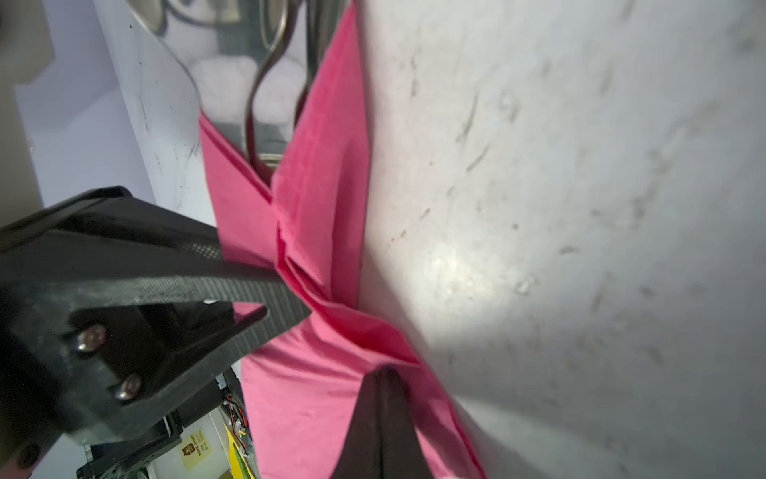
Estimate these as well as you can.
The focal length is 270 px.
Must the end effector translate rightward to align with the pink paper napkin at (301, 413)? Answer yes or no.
no
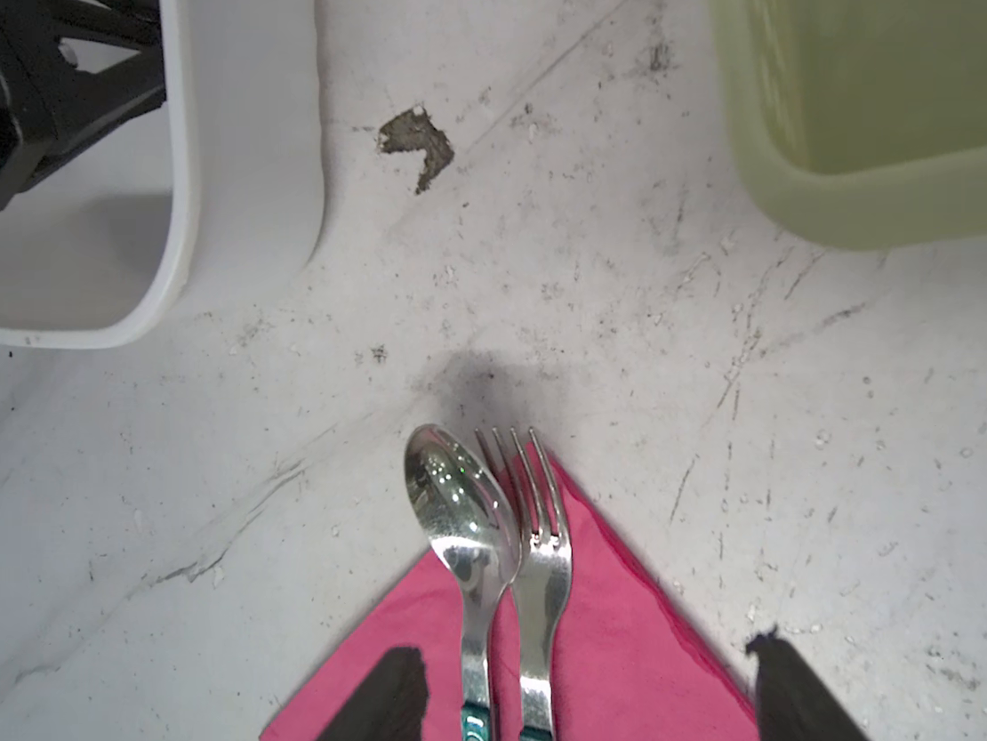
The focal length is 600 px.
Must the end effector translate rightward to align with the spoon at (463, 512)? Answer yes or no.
no
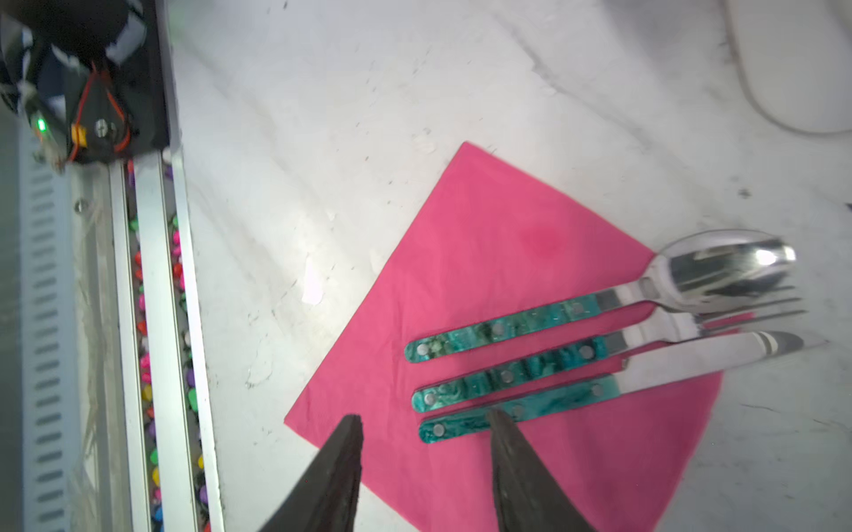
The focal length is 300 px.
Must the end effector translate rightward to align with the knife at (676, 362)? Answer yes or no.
yes
